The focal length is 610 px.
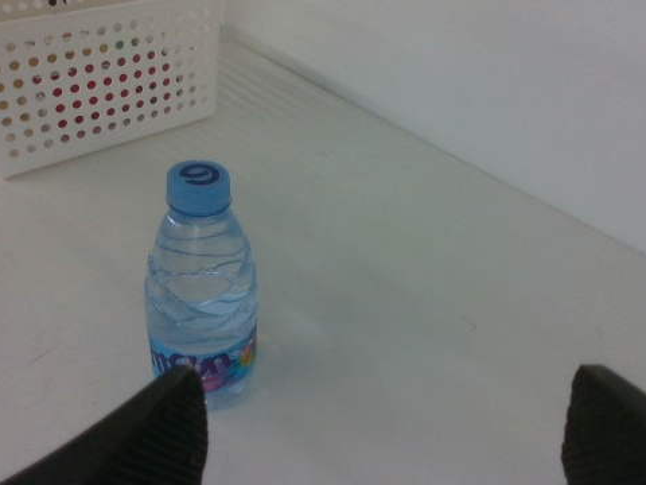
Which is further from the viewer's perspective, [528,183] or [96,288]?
[528,183]

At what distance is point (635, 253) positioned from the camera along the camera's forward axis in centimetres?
58.4

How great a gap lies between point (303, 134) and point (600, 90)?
318 mm

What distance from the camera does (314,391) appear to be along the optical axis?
0.427 meters

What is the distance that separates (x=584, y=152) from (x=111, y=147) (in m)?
0.474

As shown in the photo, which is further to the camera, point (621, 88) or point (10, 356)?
point (621, 88)

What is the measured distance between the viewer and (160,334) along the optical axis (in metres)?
0.336

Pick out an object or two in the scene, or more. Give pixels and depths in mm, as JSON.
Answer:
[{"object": "bottle", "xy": [203, 286], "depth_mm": 323}, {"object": "dustbin", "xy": [89, 74], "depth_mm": 566}]

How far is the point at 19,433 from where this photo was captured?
385 millimetres

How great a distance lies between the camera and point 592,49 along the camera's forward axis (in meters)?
0.535

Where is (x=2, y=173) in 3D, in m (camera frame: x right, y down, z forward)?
(-0.286, -0.062, 0.564)

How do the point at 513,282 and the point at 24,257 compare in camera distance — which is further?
the point at 513,282

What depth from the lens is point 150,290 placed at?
331mm

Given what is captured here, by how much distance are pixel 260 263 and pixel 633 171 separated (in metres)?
0.355

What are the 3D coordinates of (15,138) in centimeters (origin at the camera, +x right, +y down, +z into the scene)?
(-26.9, -9.1, 55.2)

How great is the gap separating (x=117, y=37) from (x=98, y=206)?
15.5 centimetres

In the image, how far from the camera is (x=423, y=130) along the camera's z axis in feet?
2.348

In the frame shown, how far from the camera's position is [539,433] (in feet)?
1.357
